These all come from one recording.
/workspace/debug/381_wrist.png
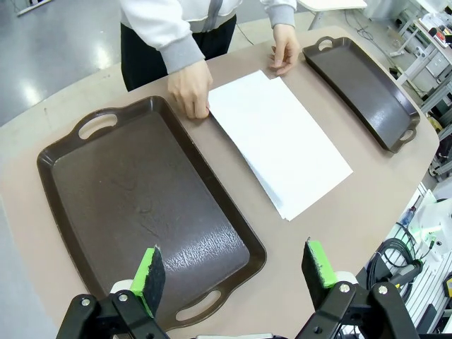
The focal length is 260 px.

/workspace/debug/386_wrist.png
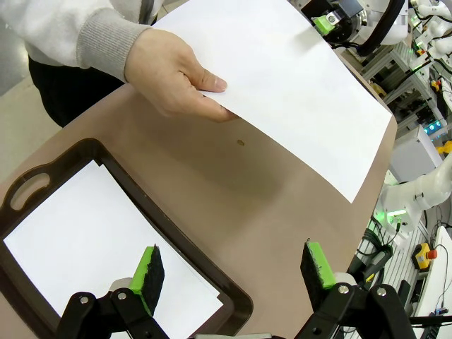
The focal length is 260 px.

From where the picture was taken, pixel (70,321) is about 0.075 meters away.
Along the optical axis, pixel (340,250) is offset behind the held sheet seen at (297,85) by 0.205 meters.
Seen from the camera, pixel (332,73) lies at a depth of 0.311 meters.
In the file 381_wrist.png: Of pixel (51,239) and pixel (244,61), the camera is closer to pixel (51,239).
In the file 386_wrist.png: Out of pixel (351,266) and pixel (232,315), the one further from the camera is pixel (351,266).
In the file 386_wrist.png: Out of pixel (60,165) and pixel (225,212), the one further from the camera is pixel (225,212).
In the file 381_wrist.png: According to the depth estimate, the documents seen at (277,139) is 0.535 meters from the camera.
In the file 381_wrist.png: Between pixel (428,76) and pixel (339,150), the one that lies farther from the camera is pixel (428,76).
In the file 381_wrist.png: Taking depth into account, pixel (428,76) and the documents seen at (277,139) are 3.589 meters apart.
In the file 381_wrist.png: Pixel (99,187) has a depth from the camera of 0.419 meters.
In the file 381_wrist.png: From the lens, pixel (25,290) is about 0.818 meters away.
